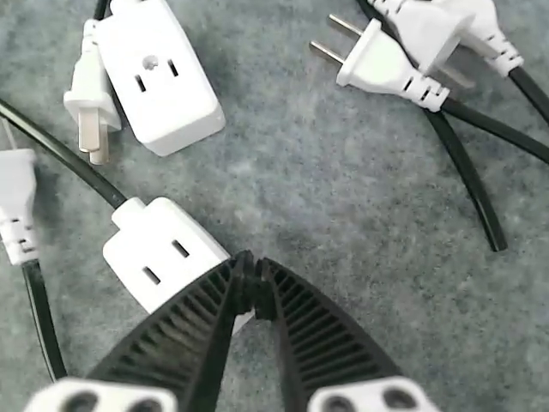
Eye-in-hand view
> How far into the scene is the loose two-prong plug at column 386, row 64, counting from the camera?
Depth: 13.8 centimetres.
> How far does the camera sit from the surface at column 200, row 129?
It's about 13.3 centimetres away.
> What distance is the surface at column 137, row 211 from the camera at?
That's 12.9 centimetres.
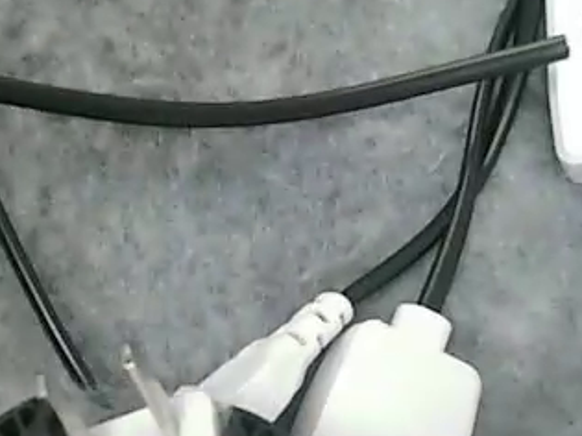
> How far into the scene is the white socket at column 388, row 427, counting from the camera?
Depth: 15.6 centimetres.
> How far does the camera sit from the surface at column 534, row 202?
It's about 19.9 centimetres away.
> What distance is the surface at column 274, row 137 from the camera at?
That's 18.4 centimetres.
